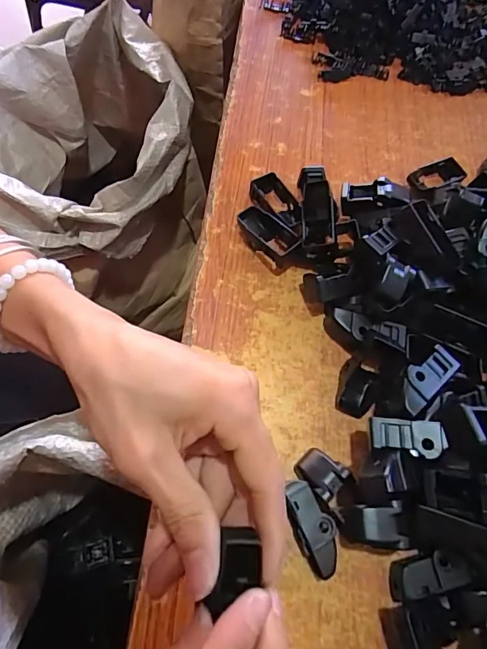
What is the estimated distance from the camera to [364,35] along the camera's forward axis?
1.282 feet

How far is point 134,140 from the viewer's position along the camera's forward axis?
731 millimetres

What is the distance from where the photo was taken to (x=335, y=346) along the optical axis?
0.316m

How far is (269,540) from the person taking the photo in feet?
0.651

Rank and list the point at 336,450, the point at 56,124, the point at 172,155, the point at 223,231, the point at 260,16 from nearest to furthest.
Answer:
the point at 336,450, the point at 223,231, the point at 260,16, the point at 172,155, the point at 56,124

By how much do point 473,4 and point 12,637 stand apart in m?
0.665

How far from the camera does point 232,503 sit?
22.1 centimetres

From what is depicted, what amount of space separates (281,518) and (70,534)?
324 mm

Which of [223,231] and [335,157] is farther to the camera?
[335,157]

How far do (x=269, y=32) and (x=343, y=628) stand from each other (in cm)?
46.6

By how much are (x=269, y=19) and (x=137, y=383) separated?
1.323ft

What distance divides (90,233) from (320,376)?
31.3 centimetres

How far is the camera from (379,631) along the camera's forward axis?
0.890 ft

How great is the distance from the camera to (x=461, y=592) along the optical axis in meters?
0.267

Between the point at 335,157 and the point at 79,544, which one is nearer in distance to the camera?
the point at 335,157

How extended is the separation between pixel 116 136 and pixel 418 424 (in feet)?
2.236

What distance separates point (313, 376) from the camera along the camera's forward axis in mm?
309

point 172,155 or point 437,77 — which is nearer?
point 437,77

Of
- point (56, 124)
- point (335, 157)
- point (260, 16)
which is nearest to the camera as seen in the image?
point (335, 157)

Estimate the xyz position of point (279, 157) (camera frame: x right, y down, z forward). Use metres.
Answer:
(0.030, -0.144, 0.361)

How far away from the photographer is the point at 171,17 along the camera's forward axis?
0.500m

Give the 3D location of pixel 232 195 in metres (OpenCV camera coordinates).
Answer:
(-0.009, -0.105, 0.343)

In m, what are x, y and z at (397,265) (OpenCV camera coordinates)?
(0.097, -0.041, 0.287)
